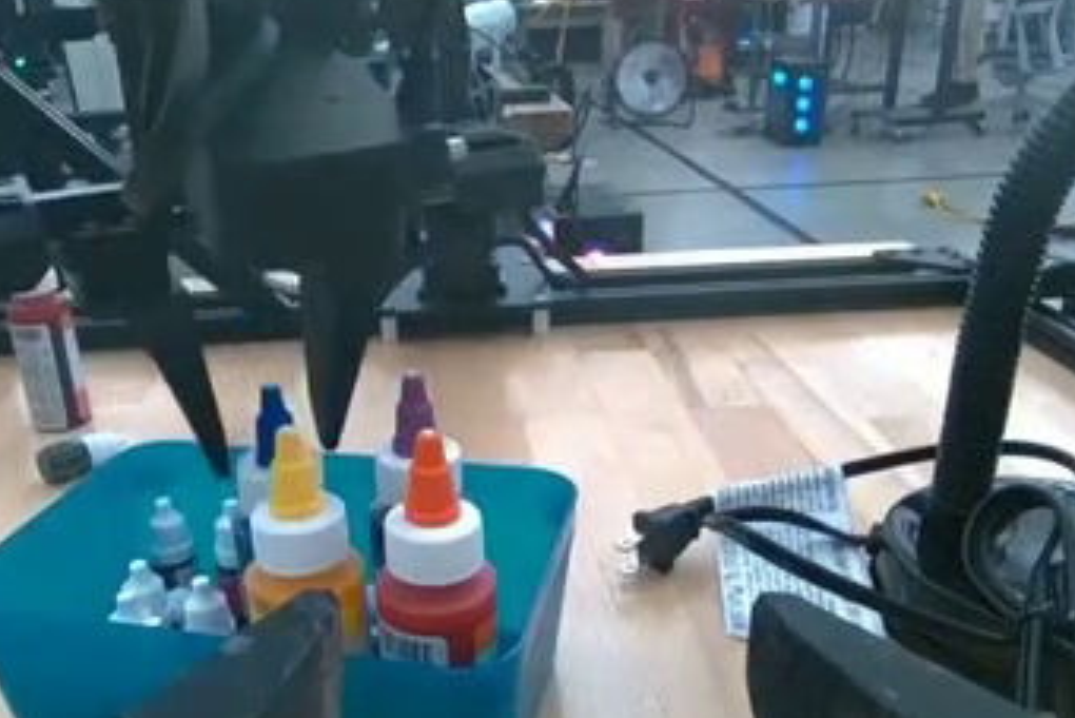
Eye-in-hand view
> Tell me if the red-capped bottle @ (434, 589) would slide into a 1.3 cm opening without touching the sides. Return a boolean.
false
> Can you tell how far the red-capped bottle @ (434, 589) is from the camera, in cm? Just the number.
27
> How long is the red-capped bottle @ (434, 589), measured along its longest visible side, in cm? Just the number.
6
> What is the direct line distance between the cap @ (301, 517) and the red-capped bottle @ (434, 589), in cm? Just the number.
4
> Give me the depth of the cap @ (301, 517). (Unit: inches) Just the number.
11
